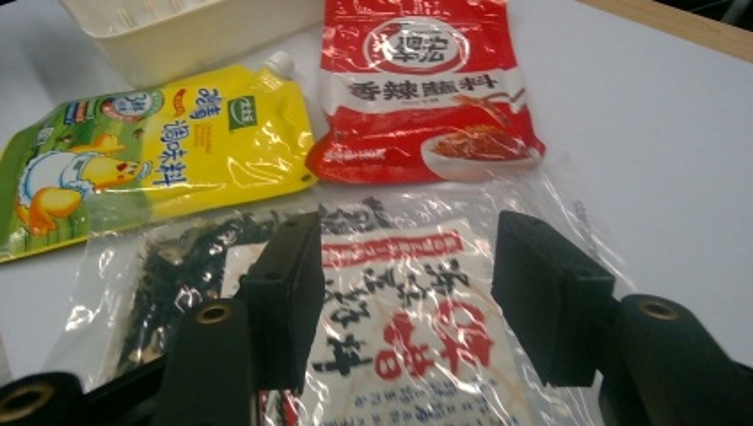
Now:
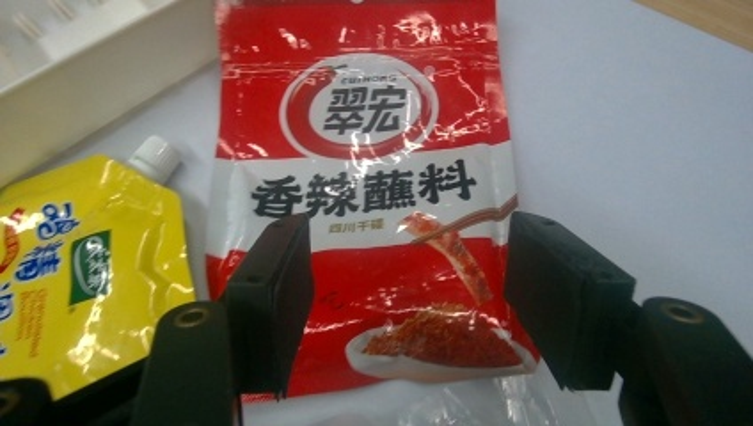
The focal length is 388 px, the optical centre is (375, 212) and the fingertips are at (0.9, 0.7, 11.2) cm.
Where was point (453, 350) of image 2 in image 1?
[489, 149]
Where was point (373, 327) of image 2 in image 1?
[439, 134]
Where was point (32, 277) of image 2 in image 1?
[202, 117]
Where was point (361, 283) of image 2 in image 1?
[426, 120]
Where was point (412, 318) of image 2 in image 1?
[464, 130]
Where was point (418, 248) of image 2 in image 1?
[463, 106]
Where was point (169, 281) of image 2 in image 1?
[296, 126]
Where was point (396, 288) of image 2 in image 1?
[450, 121]
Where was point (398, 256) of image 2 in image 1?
[450, 110]
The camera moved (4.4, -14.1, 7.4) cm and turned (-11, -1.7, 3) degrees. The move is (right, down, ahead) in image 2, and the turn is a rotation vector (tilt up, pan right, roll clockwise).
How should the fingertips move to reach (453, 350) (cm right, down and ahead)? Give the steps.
Same point in image 1: (489, 149)
Lens distortion: small
Corrected for the turn = (489, 149) rotated by (11, 1.7, -3) degrees = (502, 61)
Shift in y = 61 − 350 = -289 px
Pixels from centre = 61 − 212 = -151 px
Depth = (focal length × move down − pixels from centre × move ahead) / shift = (388 × (-14.1) − (-151) × 7.4) / (-289) = (-5470.8 − (-1117.4)) / (-289) = -4353.4 / (-289) = 15.1 cm
Right of the camera = (x − centre x) × depth / focal length = (453 − 375) × 15.1 / 388 = 3.0 cm
Down from the camera = (y − centre y) × depth / focal length = (350 − 212) × 15.1 / 388 = 5.4 cm
Offset = (right, down, depth) − fingertips = (3.0, 5.4, 15.1) − (0.9, 0.7, 11.2) = (2.1, 4.7, 3.9) cm
Would closing now pinch that exact spot? no
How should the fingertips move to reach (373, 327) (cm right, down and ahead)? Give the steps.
Same point in image 1: (439, 134)
Lens distortion: small
Corrected for the turn = (439, 134) rotated by (11, 1.7, -3) degrees = (449, 48)
Shift in y = 48 − 327 = -279 px
Pixels from centre = 48 − 212 = -164 px
Depth = (focal length × move down − pixels from centre × move ahead) / shift = (388 × (-14.1) − (-164) × 7.4) / (-279) = (-5470.8 − (-1213.6)) / (-279) = -4257.2 / (-279) = 15.3 cm
Right of the camera = (x − centre x) × depth / focal length = (373 − 375) × 15.3 / 388 = -0.1 cm
Down from the camera = (y − centre y) × depth / focal length = (327 − 212) × 15.3 / 388 = 4.5 cm
Offset = (right, down, depth) − fingertips = (-0.1, 4.5, 15.3) − (0.9, 0.7, 11.2) = (-1.0, 3.8, 4.1) cm
Would closing now pinch that exact spot? no
